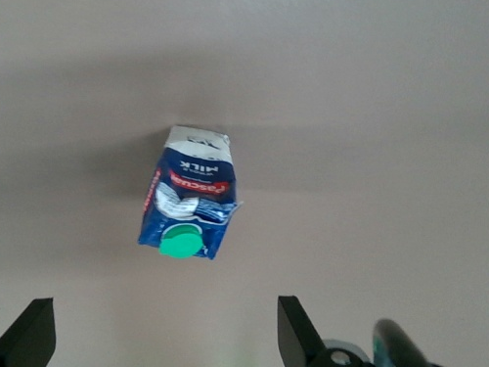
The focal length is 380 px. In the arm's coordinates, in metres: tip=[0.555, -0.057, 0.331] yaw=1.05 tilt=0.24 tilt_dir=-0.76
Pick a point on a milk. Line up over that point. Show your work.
Milk: pixel (189, 206)
Spot straight below the gripper: (193, 132)
Offset right in the picture ≈ 0.003 m
Offset up in the picture ≈ -0.020 m
Picture right, in the arm's axes = (cos(yaw), sin(yaw)) = (cos(1.05), sin(1.05)) = (0.498, 0.867)
Picture up, in the arm's axes = (-sin(yaw), cos(yaw)) = (-0.867, 0.498)
Move = offset right × picture right + offset up × picture up = 0.003 × (0.498, 0.867) + (-0.020) × (-0.867, 0.498) = (0.019, -0.007) m
Target = tip + move = (0.555, -0.057) + (0.019, -0.007) = (0.574, -0.064) m
Distance to move = √(0.019² + (-0.007)²) = 0.02025 m
Lined up already (within 0.02 m)? 0.02025 ≥ 0.02, so no
